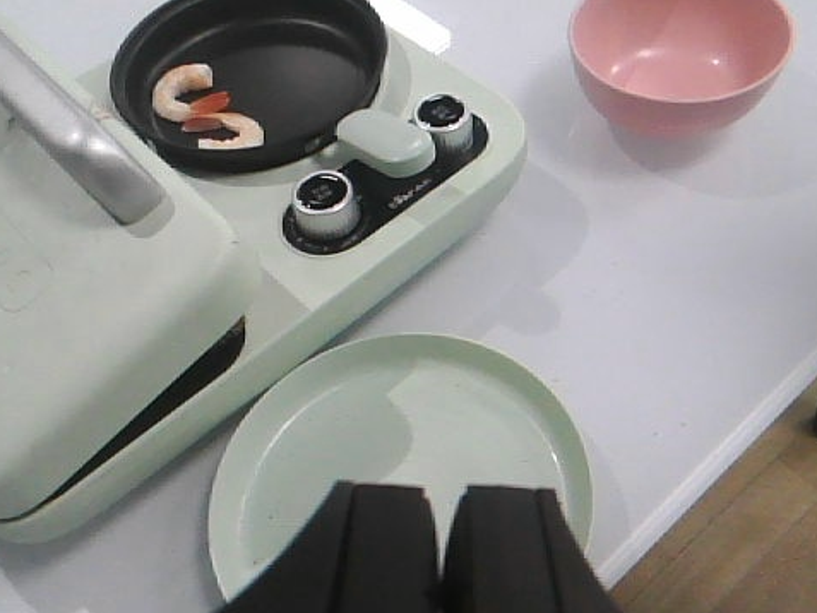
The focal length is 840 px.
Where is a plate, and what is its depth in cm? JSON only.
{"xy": [435, 411], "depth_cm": 43.9}
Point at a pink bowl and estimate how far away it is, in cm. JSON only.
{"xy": [675, 59], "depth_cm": 56.1}
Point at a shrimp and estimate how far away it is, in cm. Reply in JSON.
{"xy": [196, 76], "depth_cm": 51.7}
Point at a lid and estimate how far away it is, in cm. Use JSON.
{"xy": [52, 312], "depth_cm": 36.1}
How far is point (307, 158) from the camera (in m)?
0.475
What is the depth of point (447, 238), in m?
0.464
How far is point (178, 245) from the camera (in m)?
0.360
